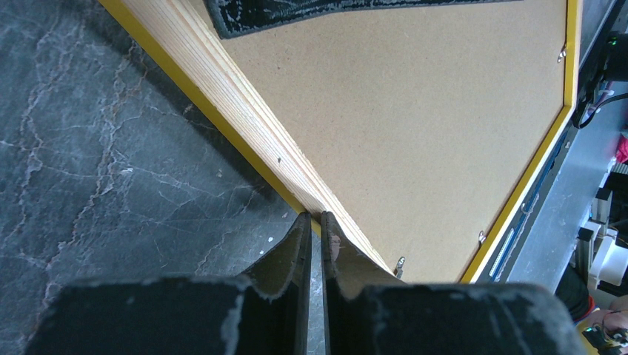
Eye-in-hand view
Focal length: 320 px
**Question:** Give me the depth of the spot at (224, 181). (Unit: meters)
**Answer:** ~0.133 meters.

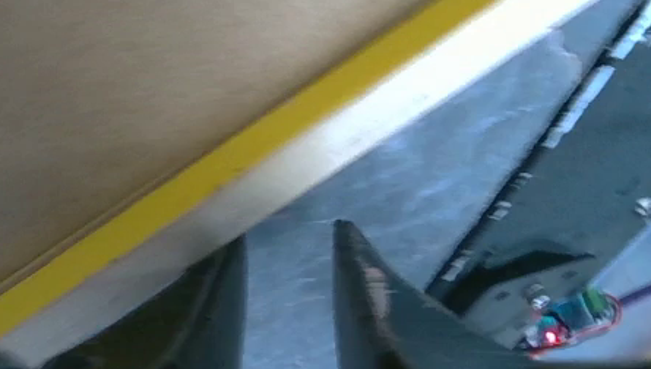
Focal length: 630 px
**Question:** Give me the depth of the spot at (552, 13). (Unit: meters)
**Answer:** ~0.125 meters.

